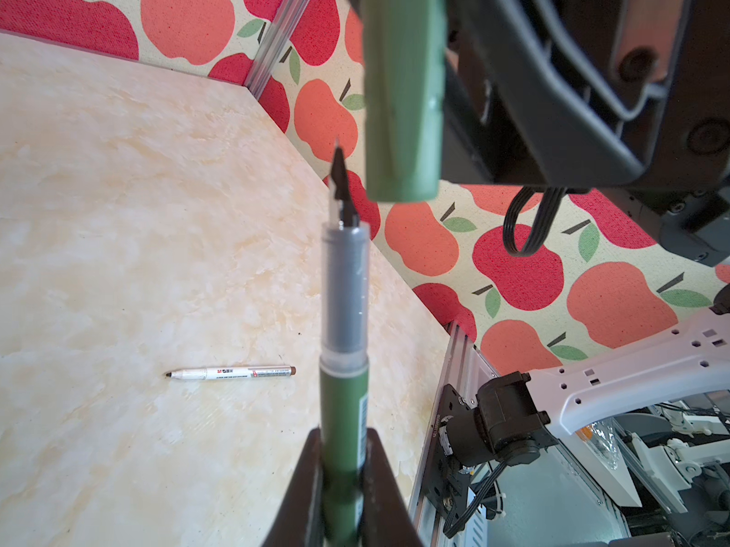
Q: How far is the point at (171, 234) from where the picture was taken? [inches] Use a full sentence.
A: In camera coordinates, the point at (171, 234) has a depth of 13 in.
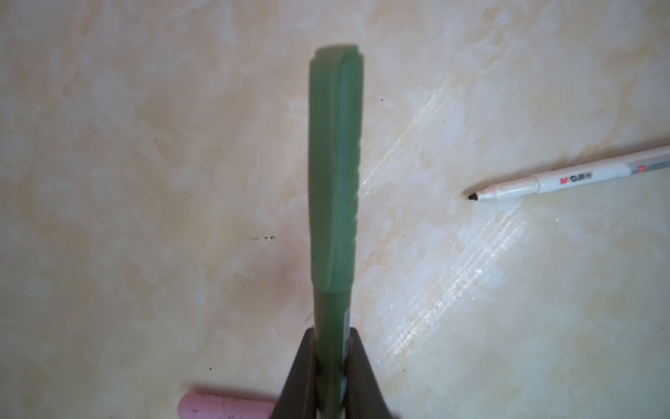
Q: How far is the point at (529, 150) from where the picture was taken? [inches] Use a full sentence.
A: In camera coordinates, the point at (529, 150) has a depth of 5 in.
